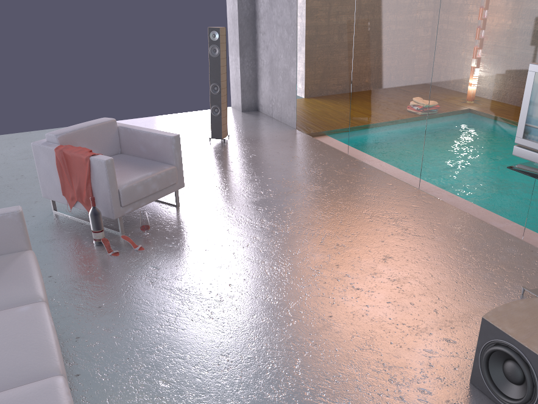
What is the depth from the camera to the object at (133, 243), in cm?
464.9
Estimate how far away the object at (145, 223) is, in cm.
482.8
